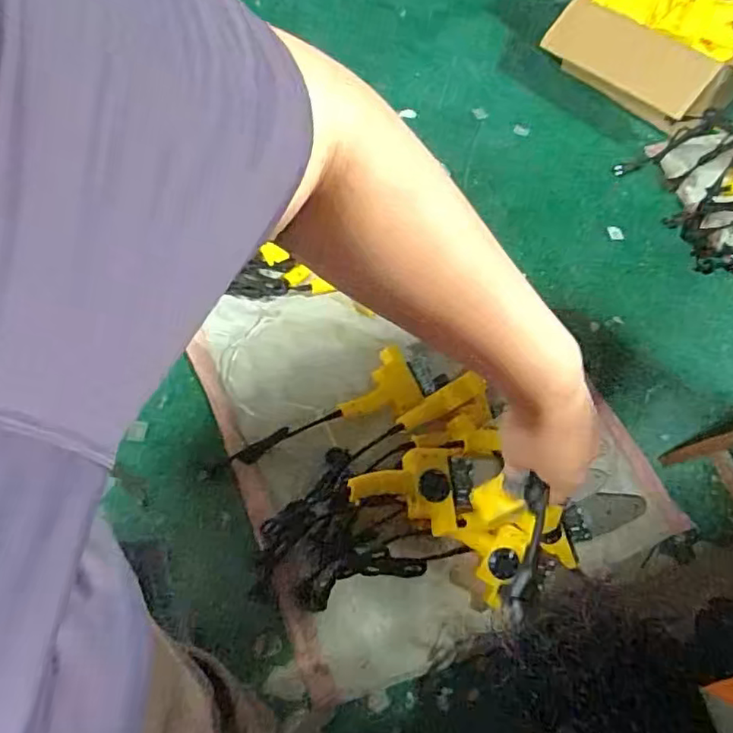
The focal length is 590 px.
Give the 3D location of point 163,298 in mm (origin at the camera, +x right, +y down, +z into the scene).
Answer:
(-62, -21, 182)

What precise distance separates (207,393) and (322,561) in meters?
0.409

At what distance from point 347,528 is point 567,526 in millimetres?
376

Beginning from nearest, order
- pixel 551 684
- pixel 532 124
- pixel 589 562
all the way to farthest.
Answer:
pixel 551 684 < pixel 589 562 < pixel 532 124

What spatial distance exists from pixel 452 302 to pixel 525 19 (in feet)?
6.217

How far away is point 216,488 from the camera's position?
109.3cm

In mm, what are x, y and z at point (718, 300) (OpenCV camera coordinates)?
(774, -145, 1282)

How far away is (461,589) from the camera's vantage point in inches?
38.71

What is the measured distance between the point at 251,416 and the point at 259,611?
357 millimetres

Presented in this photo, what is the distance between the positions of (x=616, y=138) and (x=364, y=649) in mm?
1392

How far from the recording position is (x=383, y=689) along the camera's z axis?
90.4 centimetres

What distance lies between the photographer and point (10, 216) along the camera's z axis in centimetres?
13.3

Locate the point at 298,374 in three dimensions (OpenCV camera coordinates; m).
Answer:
(-0.136, 0.015, 1.187)

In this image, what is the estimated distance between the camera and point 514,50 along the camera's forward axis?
1787 millimetres

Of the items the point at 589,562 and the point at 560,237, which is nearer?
the point at 589,562

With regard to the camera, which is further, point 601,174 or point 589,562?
point 601,174

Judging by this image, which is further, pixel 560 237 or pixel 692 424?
pixel 560 237

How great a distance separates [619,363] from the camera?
47.92 inches

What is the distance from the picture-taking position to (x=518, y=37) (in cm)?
181.4

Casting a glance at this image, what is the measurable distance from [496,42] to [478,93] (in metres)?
0.221

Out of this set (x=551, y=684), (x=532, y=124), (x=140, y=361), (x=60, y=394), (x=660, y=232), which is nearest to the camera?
(x=60, y=394)

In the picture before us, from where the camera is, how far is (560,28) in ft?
4.881

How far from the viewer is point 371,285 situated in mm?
334
